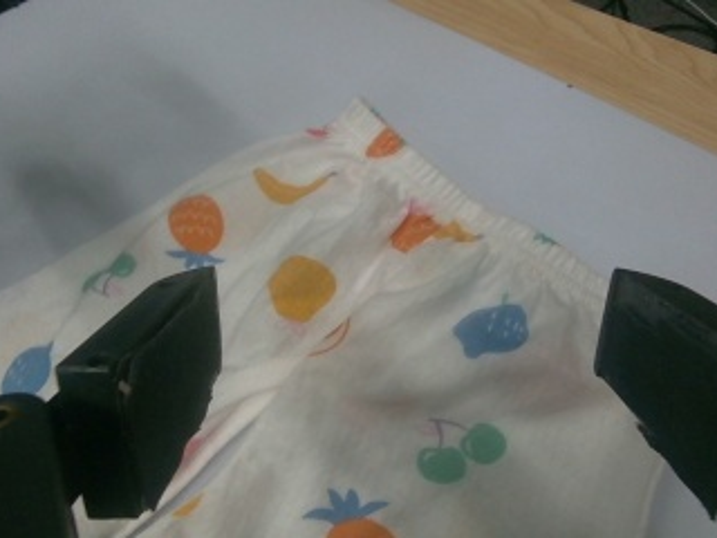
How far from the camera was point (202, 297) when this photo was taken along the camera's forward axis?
8.6 cm

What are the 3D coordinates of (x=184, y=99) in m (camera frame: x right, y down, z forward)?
(-0.107, -0.105, 0.300)

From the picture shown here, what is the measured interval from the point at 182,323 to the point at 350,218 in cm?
15.8

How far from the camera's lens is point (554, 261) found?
203mm

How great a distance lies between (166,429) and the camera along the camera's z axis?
0.073 meters

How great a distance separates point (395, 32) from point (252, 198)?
15.1cm

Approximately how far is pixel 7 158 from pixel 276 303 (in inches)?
8.58

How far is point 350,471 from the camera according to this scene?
171mm

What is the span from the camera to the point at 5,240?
10.10 inches

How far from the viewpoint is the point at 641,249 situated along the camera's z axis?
0.661 ft

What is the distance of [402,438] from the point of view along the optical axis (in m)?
0.174

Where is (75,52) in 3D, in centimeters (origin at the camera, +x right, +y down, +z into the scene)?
(-20.4, -15.6, 34.9)

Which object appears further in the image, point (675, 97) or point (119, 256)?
point (675, 97)

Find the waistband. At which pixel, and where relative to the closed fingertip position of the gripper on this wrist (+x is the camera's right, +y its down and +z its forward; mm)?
[469, 211], offset (41, -32, 109)

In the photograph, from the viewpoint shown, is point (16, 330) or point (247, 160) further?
point (247, 160)

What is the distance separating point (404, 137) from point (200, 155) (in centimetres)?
11.3

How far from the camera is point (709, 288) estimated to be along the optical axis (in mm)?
189

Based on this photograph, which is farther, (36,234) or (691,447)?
(36,234)
